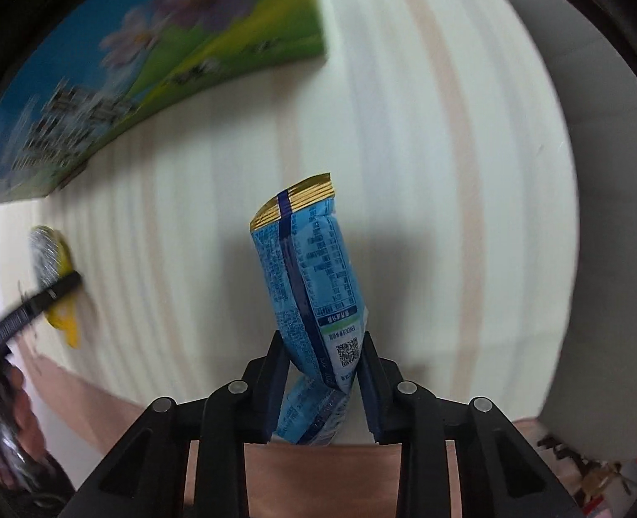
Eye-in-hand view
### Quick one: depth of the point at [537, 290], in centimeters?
11.2 cm

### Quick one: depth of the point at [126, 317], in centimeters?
16.2 cm

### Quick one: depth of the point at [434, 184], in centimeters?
11.4 cm

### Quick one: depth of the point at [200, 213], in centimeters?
13.6 cm

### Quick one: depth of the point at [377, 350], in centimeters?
13.3 cm

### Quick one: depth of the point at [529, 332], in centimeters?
11.7 cm

